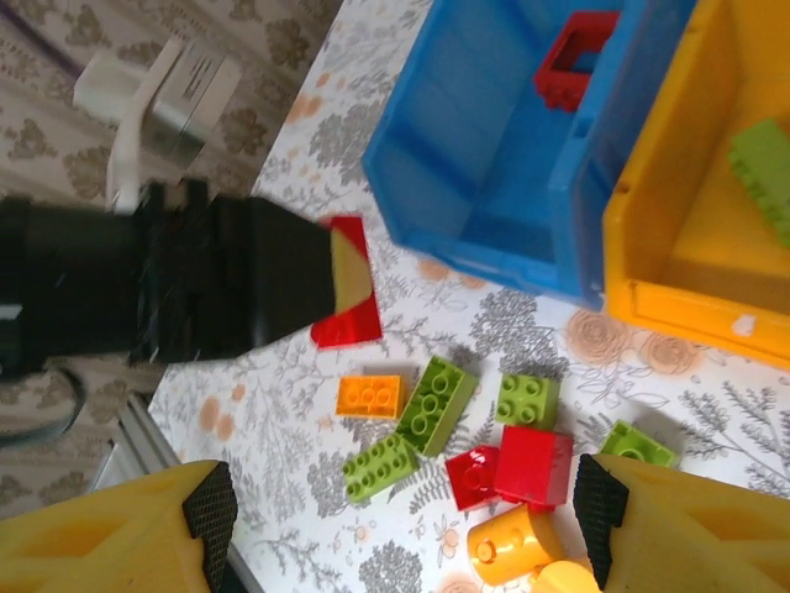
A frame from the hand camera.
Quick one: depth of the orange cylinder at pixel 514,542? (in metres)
Approximately 0.263 m.
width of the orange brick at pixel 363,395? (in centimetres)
Around 3.2 cm across.
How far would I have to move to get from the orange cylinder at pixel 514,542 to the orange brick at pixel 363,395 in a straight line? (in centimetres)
About 15.8 cm.
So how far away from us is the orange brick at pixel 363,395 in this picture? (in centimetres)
Looks like 37.9 cm.
